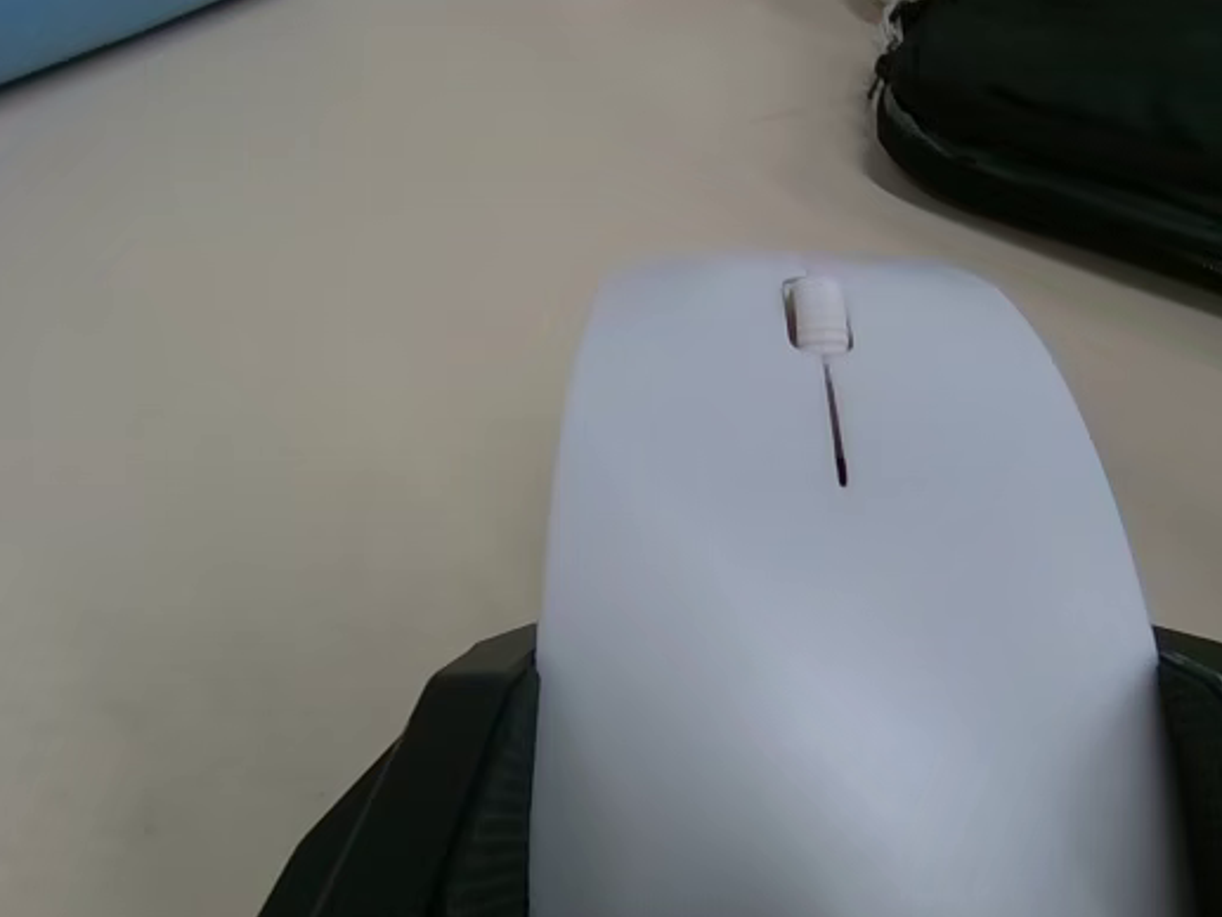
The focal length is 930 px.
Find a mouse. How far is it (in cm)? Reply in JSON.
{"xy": [856, 854], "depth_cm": 6.9}
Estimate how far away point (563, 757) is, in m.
0.077
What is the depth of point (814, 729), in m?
0.074
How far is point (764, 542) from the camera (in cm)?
8.5
